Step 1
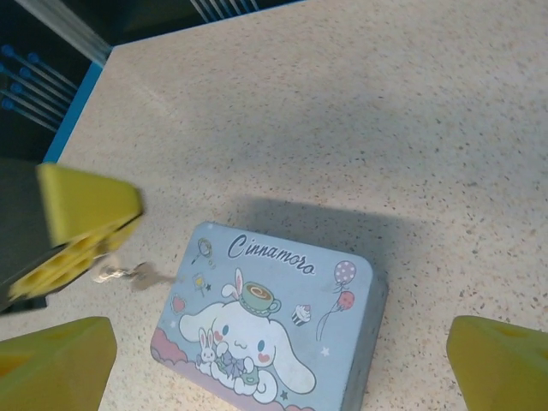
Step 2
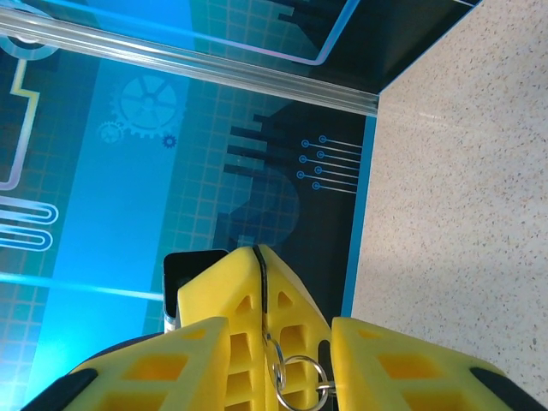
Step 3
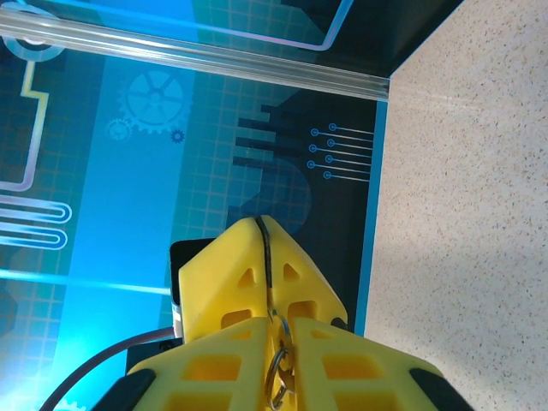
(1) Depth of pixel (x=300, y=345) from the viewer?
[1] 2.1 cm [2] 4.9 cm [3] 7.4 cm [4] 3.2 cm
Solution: 3
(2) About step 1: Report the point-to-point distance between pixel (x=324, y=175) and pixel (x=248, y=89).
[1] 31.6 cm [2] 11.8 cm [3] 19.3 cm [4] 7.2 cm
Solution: 3
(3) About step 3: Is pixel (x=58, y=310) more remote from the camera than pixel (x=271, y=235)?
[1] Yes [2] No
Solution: 1
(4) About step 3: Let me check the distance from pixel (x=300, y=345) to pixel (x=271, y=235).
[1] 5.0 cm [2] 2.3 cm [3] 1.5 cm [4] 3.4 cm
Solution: 4
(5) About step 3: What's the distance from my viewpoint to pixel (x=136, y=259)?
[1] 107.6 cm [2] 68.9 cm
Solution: 2
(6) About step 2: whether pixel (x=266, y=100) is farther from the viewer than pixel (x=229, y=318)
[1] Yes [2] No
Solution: 1
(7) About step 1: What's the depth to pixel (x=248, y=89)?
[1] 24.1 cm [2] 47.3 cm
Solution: 2
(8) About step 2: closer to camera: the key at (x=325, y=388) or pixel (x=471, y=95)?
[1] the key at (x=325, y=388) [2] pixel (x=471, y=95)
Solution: 1
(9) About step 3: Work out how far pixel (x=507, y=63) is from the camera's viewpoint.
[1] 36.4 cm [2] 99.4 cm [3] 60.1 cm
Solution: 1
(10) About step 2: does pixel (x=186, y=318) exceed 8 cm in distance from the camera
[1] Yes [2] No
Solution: 1
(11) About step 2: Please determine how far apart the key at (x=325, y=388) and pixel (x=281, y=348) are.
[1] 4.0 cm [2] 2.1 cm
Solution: 2
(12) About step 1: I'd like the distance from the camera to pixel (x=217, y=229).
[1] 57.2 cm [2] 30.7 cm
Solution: 2
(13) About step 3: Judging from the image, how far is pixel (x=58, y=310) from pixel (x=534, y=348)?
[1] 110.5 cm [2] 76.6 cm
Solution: 2
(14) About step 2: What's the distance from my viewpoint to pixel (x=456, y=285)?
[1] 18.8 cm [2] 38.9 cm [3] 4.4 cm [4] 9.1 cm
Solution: 2
